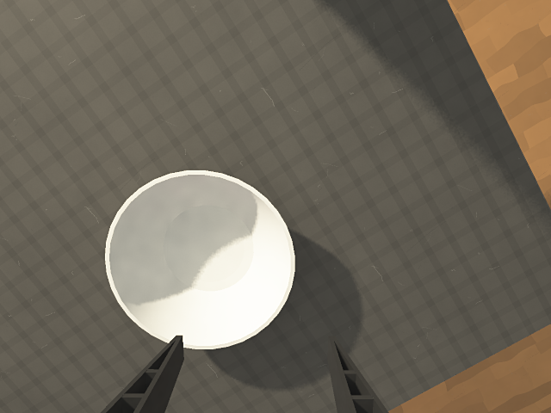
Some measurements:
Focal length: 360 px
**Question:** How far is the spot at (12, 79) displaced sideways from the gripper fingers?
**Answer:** 0.19 metres to the left, more or less.

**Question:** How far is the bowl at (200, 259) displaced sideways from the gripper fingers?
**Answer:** 0.05 metres to the left, more or less.

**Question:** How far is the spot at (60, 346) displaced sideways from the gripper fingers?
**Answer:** 0.18 metres to the left, more or less.

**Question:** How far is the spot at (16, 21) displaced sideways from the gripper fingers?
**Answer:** 0.18 metres to the left, more or less.

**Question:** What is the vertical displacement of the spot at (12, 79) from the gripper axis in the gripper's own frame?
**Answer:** The spot at (12, 79) is 0.13 metres up.

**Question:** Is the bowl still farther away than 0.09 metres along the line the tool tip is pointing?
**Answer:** yes

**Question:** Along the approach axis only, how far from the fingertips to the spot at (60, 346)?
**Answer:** About 0.14 metres, forward only.

